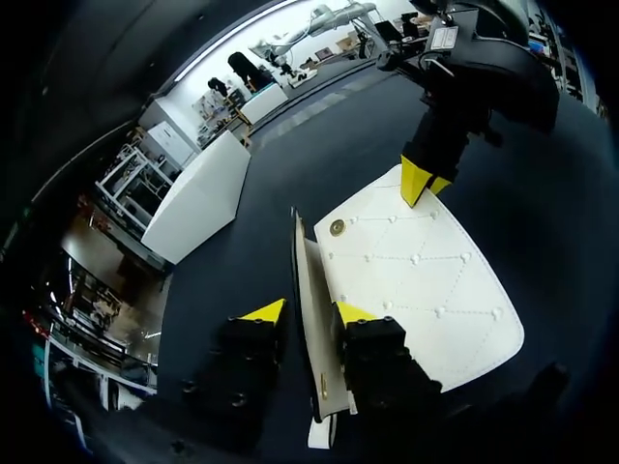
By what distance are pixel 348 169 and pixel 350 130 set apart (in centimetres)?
16.6

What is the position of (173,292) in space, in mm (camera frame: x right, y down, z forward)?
(-382, 175, 466)

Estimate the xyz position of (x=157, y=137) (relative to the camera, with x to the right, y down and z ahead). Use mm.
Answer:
(-3655, -2233, 3538)

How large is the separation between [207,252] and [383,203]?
1.431 feet

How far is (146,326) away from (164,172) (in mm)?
3305

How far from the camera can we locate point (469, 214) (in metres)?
0.182

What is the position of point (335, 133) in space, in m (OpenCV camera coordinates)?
(0.066, -0.243, 0.473)

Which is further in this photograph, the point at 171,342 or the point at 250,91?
the point at 250,91

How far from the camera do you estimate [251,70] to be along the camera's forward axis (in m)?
3.616

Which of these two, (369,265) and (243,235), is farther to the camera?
(243,235)

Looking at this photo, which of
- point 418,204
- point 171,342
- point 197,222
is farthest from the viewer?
point 197,222

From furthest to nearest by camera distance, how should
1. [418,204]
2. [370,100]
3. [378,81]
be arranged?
[378,81] → [370,100] → [418,204]

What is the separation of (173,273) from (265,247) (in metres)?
0.417

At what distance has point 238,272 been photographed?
348 mm

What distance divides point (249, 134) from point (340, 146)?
3.112ft

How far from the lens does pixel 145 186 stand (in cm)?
305.8

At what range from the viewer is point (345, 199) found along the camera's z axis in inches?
12.20

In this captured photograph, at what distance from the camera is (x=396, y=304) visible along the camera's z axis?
0.138 meters

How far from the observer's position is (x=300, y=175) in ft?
1.418

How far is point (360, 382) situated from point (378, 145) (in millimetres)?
380

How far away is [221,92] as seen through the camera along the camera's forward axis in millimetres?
4206

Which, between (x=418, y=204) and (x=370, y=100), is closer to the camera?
(x=418, y=204)

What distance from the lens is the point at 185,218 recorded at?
0.451 meters
